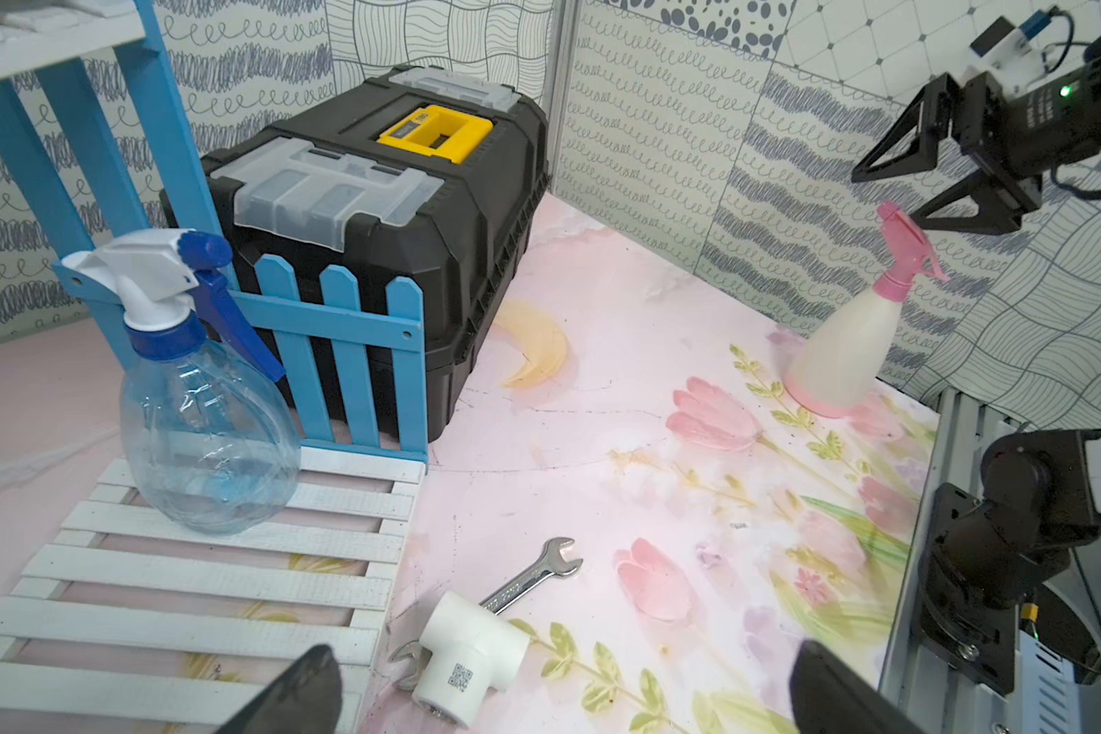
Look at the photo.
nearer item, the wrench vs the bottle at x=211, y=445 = the bottle
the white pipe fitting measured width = 5.9 cm
